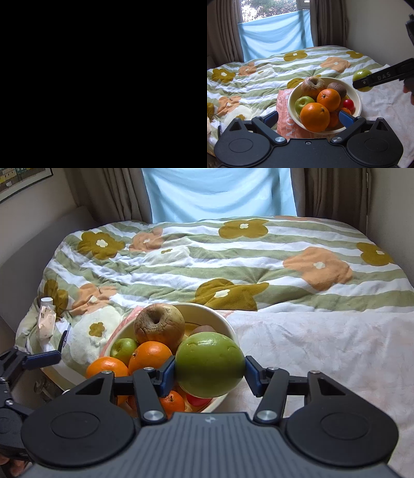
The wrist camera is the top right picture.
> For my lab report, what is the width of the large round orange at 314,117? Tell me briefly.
6.1 cm, roughly.
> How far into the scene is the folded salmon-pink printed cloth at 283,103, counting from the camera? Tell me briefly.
Maybe 28.2 cm.
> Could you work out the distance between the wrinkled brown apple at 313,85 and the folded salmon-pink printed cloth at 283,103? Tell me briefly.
Roughly 10.6 cm.
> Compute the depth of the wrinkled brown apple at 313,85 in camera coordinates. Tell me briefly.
Its depth is about 24.8 cm.
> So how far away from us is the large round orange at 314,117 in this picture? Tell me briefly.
It's roughly 16.7 cm from the lens.
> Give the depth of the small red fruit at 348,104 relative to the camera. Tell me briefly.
Depth: 23.5 cm.
